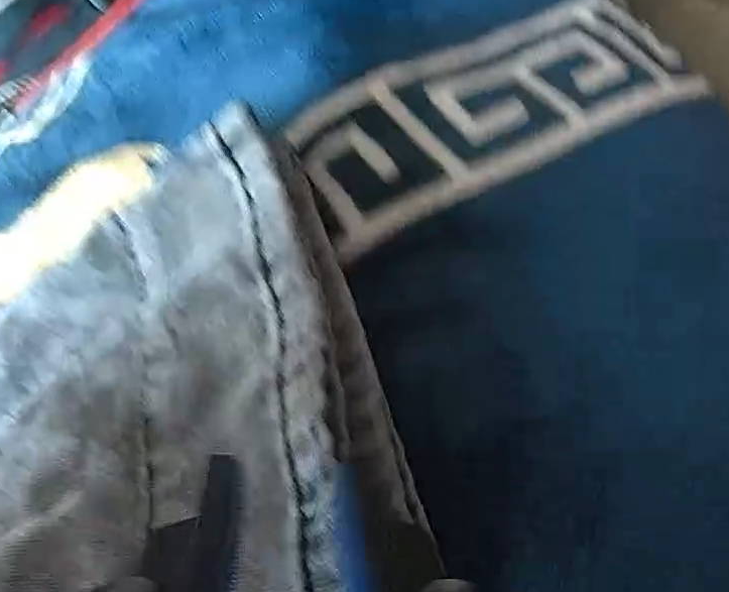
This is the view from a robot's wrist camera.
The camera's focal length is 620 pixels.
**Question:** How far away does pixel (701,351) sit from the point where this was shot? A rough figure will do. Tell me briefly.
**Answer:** 6 in from the camera.

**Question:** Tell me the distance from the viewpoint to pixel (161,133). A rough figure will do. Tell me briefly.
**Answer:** Estimated at 10 in.

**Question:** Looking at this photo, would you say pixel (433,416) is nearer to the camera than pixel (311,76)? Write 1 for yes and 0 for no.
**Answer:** 1

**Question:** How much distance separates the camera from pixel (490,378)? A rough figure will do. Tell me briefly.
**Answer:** Approximately 6 in.

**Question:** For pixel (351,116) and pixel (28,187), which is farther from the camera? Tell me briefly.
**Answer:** Pixel (28,187), I'd say.

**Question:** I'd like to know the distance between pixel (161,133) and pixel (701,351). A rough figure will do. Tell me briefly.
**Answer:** Around 9 in, point to point.

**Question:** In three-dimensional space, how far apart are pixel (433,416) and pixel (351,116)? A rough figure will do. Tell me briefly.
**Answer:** Roughly 4 in in a straight line.

